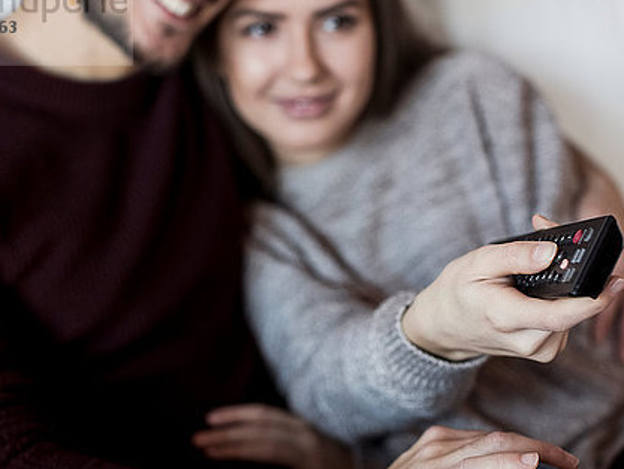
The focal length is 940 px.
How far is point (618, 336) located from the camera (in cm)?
103

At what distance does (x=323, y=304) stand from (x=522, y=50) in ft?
1.59

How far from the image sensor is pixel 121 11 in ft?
3.13

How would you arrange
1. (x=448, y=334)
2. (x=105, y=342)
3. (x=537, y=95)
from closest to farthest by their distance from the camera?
(x=448, y=334) → (x=105, y=342) → (x=537, y=95)

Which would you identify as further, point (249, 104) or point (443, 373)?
point (249, 104)

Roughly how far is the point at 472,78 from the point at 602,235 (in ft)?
1.79

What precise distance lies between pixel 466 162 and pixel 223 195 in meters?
0.27

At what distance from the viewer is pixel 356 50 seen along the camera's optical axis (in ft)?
3.42

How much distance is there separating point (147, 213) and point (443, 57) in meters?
0.42

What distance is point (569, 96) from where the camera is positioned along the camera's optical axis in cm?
124

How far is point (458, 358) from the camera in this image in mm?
771

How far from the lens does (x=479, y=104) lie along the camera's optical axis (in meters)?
1.07

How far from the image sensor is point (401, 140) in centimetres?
111

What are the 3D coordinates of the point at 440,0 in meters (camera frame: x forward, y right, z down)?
(1.25, 0.17, -0.31)

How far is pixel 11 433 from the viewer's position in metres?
0.79

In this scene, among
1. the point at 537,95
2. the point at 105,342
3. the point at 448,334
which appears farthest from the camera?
the point at 537,95

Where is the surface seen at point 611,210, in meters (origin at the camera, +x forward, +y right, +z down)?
(1.03, 0.33, -0.03)

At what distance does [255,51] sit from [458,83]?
0.79 ft

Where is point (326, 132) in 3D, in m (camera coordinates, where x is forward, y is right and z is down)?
(1.07, 0.02, -0.12)

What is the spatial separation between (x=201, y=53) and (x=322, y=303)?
0.33 meters

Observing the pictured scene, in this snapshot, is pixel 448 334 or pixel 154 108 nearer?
pixel 448 334

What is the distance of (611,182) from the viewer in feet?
3.59

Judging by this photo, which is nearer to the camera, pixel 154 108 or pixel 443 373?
pixel 443 373
